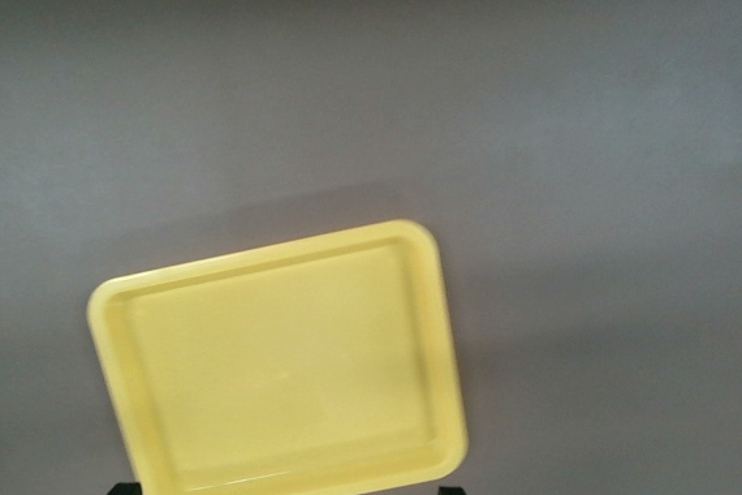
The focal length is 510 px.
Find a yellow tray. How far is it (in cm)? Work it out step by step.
Position in the image: (104, 339)
Edge pixels: (115, 410), (452, 342)
Size in pixels = √((452 − 115)² + (410 − 342)²) = 344 px
Real size ≈ 33.6 cm
Depth = focal length × real size / size in pixels = 510 × 33.6 / 344 = 49.8 cm
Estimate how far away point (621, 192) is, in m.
0.482
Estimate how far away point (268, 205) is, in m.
0.482
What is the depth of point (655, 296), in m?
0.502
